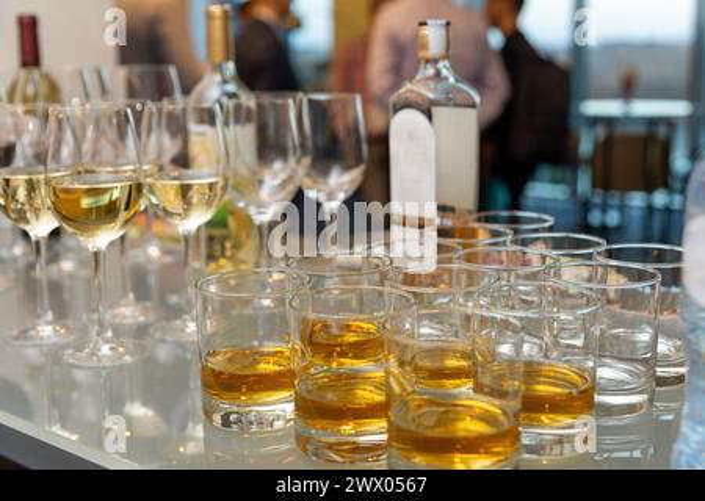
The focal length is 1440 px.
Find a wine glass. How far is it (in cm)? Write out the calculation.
Pixel: (96, 204)
Edges: (90, 104), (105, 367)
Size in the image = √((105 − 90)² + (367 − 104)²) = 263 px
Actual size ≈ 20.8 cm
Distance from the camera = focal length × actual size ÷ size in the image = 1440 × 20.8 ÷ 263 = 113.9 cm
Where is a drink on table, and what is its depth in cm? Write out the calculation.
Pixel: (246, 348)
Edges: (246, 429), (248, 273)
Size in the image = √((248 − 246)² + (429 − 273)²) = 156 px
Actual size ≈ 10.8 cm
Distance from the camera = focal length × actual size ÷ size in the image = 1440 × 10.8 ÷ 156 = 99.7 cm
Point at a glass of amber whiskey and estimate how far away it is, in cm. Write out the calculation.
Pixel: (345, 370)
Edges: (336, 462), (353, 287)
Size in the image = √((353 − 336)² + (462 − 287)²) = 176 px
Actual size ≈ 11.5 cm
Distance from the camera = focal length × actual size ÷ size in the image = 1440 × 11.5 ÷ 176 = 94.1 cm
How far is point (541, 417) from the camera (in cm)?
92.1
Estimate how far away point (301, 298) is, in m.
0.953
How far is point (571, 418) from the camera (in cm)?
92.2
